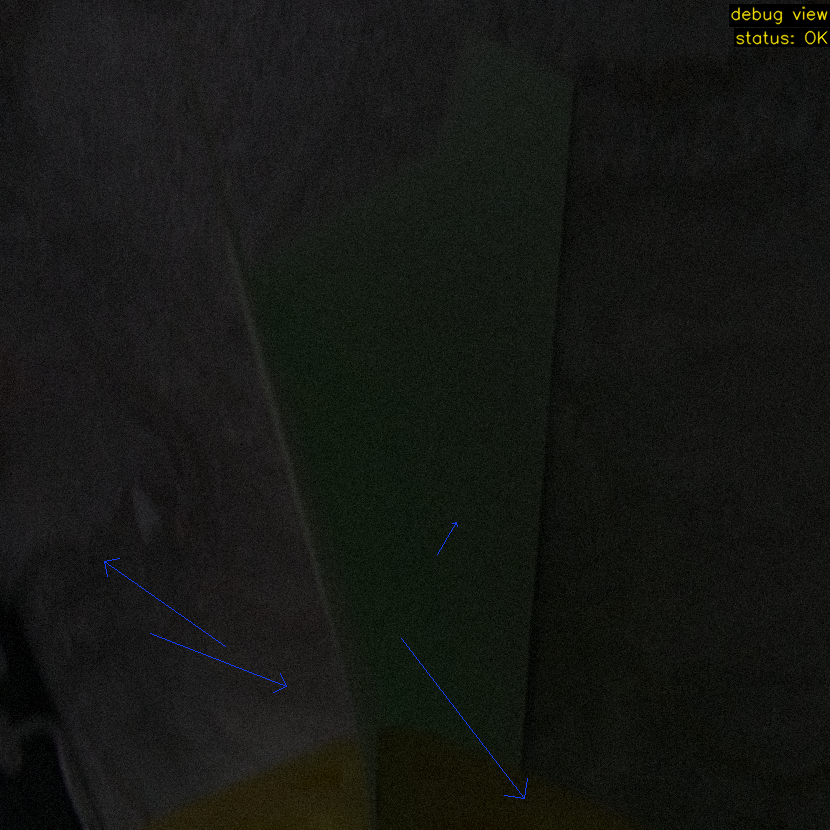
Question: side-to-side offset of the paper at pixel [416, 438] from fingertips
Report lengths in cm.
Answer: right by 0.6

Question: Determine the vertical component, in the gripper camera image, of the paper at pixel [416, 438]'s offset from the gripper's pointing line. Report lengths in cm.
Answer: up by 2.8

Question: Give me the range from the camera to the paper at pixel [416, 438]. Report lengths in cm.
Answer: 11.4

